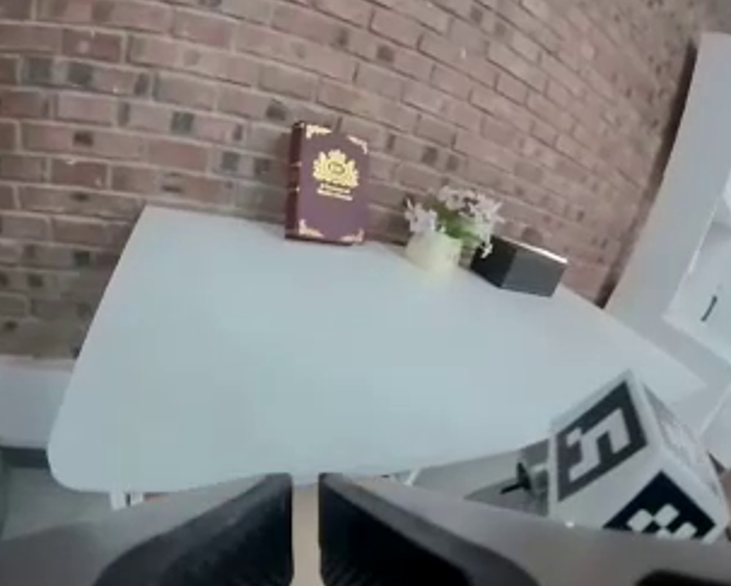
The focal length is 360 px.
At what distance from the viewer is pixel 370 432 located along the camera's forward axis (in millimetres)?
292

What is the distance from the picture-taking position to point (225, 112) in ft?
2.02

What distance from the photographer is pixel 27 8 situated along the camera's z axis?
359 mm

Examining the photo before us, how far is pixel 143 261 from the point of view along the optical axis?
0.41 m

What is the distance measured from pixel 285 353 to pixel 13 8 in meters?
0.76

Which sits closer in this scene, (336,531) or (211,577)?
(211,577)

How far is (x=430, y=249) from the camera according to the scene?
784 millimetres

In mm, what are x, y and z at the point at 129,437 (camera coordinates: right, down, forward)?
(-150, 97, 196)

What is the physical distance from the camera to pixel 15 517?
561 millimetres

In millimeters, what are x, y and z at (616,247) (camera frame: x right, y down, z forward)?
(1073, -189, 1445)

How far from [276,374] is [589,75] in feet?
4.15

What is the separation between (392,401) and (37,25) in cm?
81.3

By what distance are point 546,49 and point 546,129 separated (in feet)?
0.73

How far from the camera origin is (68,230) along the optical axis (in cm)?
56.6

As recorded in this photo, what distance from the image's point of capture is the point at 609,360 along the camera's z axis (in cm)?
66.4

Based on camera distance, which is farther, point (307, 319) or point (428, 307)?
point (428, 307)

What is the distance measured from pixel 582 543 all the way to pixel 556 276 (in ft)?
3.13

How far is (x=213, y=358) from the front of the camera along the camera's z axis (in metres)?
0.30

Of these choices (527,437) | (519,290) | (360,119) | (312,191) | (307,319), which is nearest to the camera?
(527,437)

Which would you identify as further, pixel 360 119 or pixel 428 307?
pixel 360 119

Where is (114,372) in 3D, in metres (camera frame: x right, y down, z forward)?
(-0.192, 0.064, 0.237)

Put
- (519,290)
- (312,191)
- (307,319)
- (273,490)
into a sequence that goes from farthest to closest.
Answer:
(519,290), (312,191), (307,319), (273,490)

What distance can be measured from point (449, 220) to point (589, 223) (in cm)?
83.3
